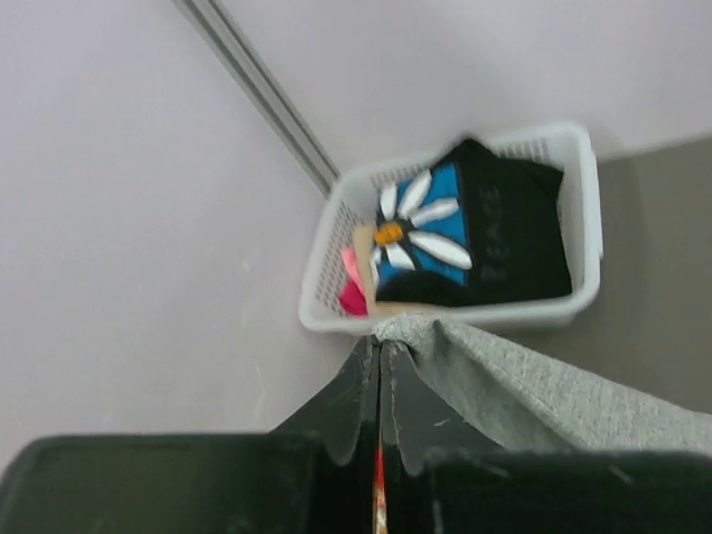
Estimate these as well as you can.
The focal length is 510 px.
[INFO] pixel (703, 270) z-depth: 20.8 inches
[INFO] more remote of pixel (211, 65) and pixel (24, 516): Pixel (211, 65)
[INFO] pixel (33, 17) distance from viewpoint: 16.0 inches
